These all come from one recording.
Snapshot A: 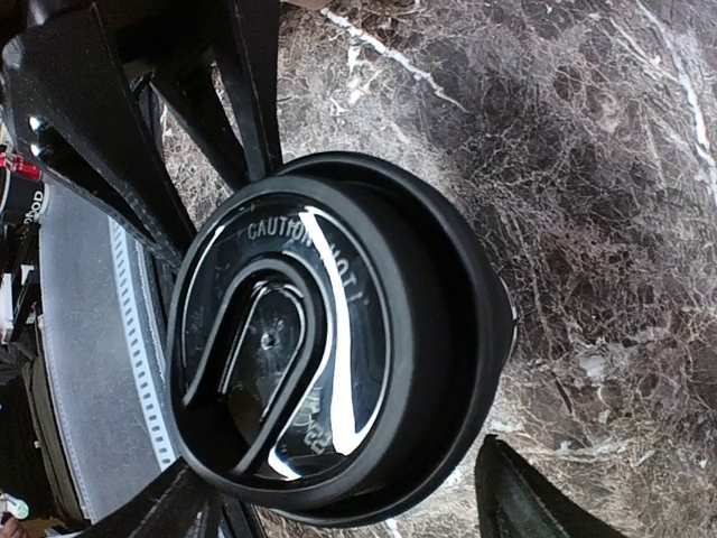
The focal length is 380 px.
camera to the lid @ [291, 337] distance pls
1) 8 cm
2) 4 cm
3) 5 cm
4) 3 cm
1)
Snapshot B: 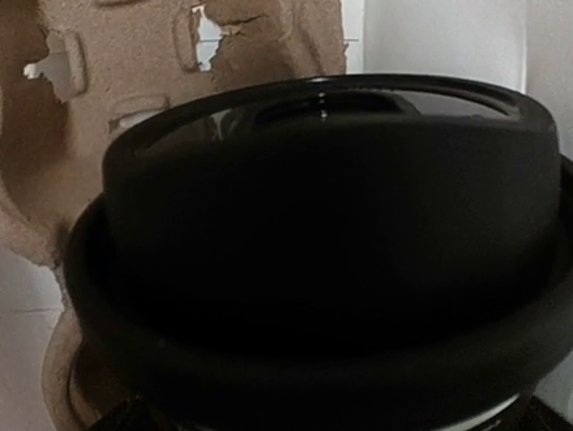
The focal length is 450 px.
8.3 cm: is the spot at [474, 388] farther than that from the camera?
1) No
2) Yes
1)
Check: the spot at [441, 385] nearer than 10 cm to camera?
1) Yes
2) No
1)
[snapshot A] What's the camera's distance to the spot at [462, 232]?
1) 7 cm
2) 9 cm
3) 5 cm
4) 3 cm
1)
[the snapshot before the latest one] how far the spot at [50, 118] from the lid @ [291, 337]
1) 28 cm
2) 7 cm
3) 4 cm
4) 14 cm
2)
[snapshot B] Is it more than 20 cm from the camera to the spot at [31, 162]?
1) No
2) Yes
1)
